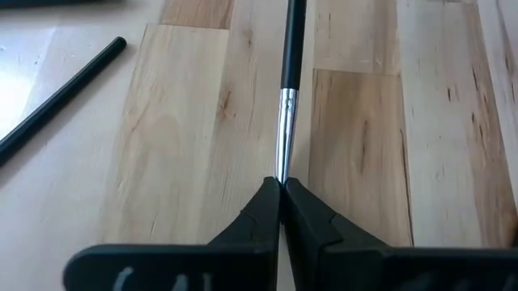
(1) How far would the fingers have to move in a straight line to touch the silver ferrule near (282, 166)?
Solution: The fingertips are 26 mm from the silver ferrule near (282, 166).
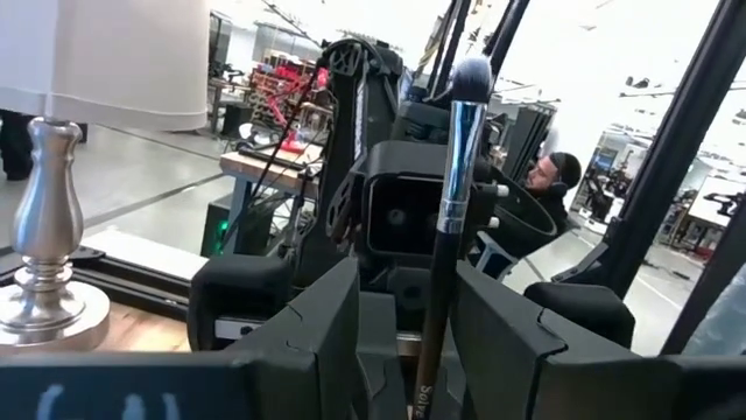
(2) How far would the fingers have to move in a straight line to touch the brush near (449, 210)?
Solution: The fingertips are 28 mm from the brush near (449, 210).
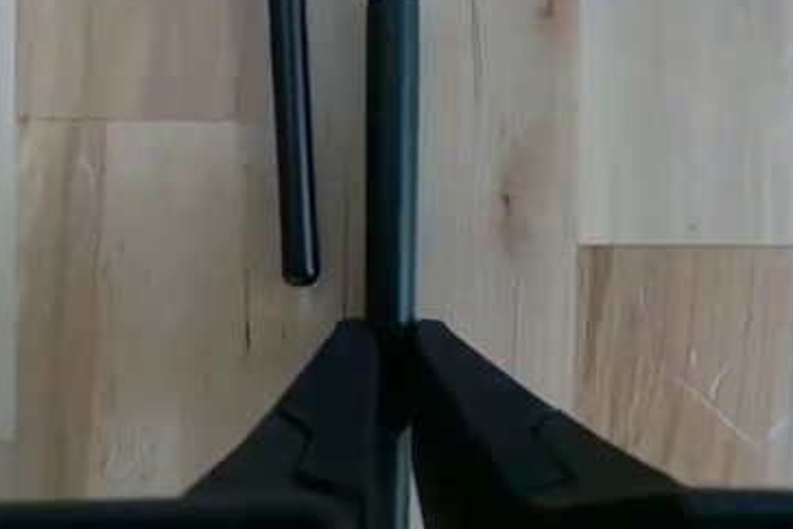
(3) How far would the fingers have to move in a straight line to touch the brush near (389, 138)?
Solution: The fingertips are 36 mm from the brush near (389, 138).
